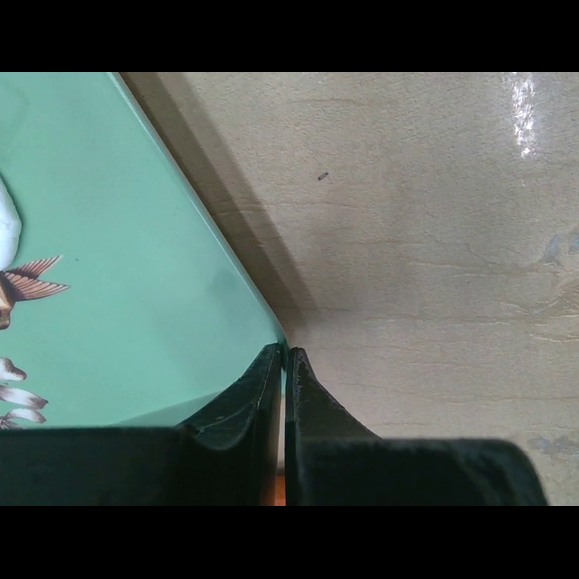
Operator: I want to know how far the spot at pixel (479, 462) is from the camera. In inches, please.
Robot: 1.2 inches.
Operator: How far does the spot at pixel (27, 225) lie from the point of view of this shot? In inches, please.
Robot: 6.2 inches.
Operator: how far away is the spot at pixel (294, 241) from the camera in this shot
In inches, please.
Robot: 5.6 inches.
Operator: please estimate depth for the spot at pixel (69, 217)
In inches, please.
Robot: 6.0 inches.
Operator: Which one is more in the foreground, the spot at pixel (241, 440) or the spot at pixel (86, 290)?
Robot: The spot at pixel (241, 440).
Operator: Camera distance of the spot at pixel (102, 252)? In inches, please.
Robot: 6.3 inches.
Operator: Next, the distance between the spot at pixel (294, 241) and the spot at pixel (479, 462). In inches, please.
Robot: 4.6 inches.
